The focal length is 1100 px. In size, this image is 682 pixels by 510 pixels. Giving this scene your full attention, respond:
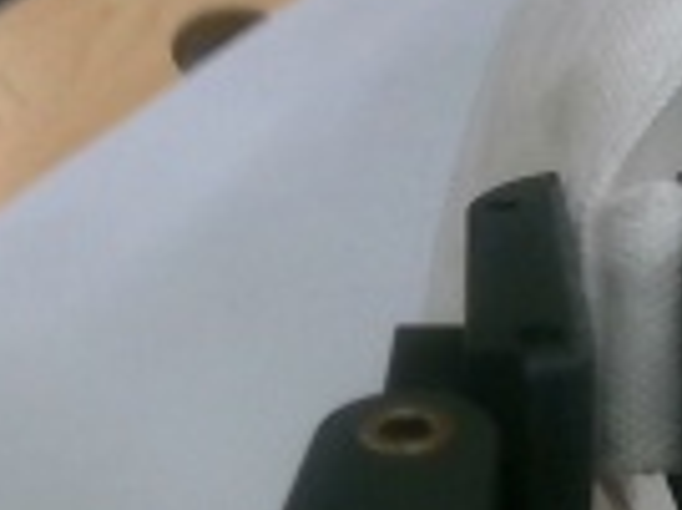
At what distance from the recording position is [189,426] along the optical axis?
0.359m

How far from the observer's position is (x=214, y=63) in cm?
45.8

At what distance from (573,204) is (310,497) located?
0.173ft

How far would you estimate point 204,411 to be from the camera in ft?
1.187

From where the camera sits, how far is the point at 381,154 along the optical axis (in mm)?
427

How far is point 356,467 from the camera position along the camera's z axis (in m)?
0.076

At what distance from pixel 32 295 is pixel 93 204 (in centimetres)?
4.2

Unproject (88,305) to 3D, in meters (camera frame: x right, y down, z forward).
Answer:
(-0.082, 0.018, 0.388)

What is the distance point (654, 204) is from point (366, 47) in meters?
0.365

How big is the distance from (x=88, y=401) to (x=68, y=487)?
0.030m

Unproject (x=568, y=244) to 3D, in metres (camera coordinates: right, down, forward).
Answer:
(0.022, -0.001, 0.105)

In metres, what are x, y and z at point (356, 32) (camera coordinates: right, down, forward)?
(0.009, -0.090, 0.468)

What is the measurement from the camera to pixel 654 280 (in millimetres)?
104

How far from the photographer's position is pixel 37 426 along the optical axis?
0.361 m

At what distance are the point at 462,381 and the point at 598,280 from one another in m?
0.023

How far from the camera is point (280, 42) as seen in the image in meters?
0.465

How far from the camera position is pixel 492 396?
8.7 cm
